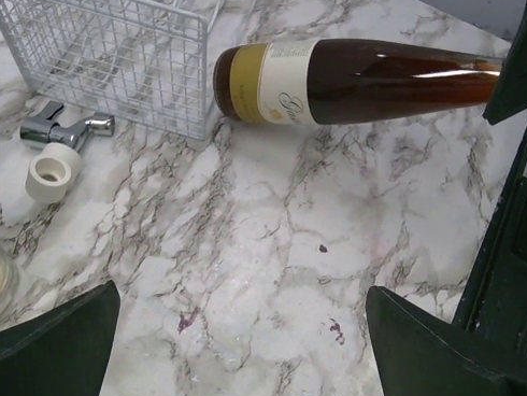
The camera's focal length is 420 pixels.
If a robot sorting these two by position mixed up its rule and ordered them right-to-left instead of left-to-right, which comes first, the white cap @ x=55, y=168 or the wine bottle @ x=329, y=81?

the wine bottle

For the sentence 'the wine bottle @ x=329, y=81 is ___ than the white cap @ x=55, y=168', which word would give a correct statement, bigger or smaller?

bigger

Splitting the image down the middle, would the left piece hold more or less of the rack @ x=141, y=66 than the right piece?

more

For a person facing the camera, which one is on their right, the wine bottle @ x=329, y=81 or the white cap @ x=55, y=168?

the white cap

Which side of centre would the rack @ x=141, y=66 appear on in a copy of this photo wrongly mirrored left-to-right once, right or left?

right

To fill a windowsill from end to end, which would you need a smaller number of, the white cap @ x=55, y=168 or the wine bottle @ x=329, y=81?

the wine bottle

